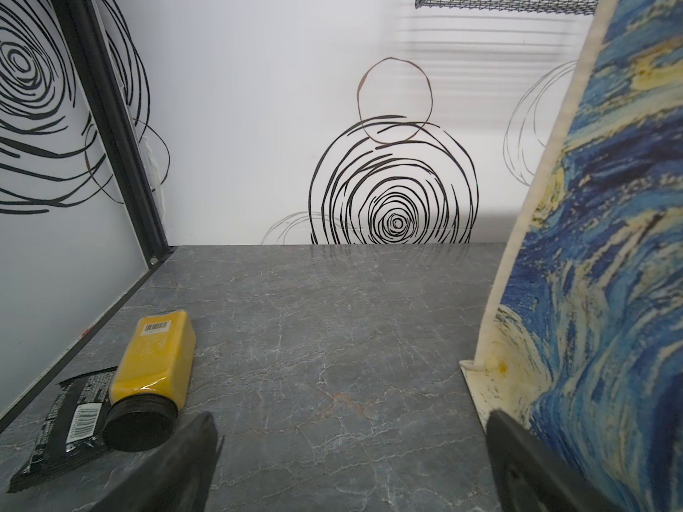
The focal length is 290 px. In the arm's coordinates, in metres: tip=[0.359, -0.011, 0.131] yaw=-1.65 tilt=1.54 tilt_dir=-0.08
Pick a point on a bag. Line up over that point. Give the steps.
Bag: pixel (653, 265)
Going straight down, the gripper lands: below the image
Offset right in the image ≈ 0.125 m
Offset up in the image ≈ 0.044 m
Image right, in the arm's axes = (cos(yaw), sin(yaw)) = (cos(-1.65), sin(-1.65)) = (-0.079, -0.997)
Image up, in the arm's axes = (-sin(yaw), cos(yaw)) = (0.997, -0.079)
Move = offset right × image right + offset up × image up = 0.125 × (-0.079, -0.997) + 0.044 × (0.997, -0.079) = (0.034, -0.128) m
Target = tip + move = (0.359, -0.011) + (0.034, -0.128) = (0.393, -0.139) m
Length of the move = √(0.034² + (-0.128)²) = 0.132 m
Already lined up (within 0.02 m)? 0.132 ≥ 0.02, so no
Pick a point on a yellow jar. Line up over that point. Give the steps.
Yellow jar: pixel (156, 355)
Going straight down, the gripper lands: below the image
Offset right in the image ≈ -0.157 m
Offset up in the image ≈ 0.110 m
Image right, in the arm's axes = (cos(yaw), sin(yaw)) = (cos(-1.65), sin(-1.65)) = (-0.079, -0.997)
Image up, in the arm's axes = (-sin(yaw), cos(yaw)) = (0.997, -0.079)
Move = offset right × image right + offset up × image up = -0.157 × (-0.079, -0.997) + 0.110 × (0.997, -0.079) = (0.122, 0.148) m
Target = tip + move = (0.359, -0.011) + (0.122, 0.148) = (0.481, 0.137) m
Length of the move = √(0.122² + 0.148²) = 0.192 m
Already lined up (within 0.02 m)? 0.192 ≥ 0.02, so no
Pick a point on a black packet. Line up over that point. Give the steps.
Black packet: pixel (68, 425)
Going straight down, the gripper lands: below the image
Offset right in the image ≈ -0.203 m
Offset up in the image ≈ 0.068 m
Image right, in the arm's axes = (cos(yaw), sin(yaw)) = (cos(-1.65), sin(-1.65)) = (-0.079, -0.997)
Image up, in the arm's axes = (-sin(yaw), cos(yaw)) = (0.997, -0.079)
Move = offset right × image right + offset up × image up = -0.203 × (-0.079, -0.997) + 0.068 × (0.997, -0.079) = (0.084, 0.197) m
Target = tip + move = (0.359, -0.011) + (0.084, 0.197) = (0.443, 0.186) m
Length of the move = √(0.084² + 0.197²) = 0.214 m
Already lined up (within 0.02 m)? 0.214 ≥ 0.02, so no
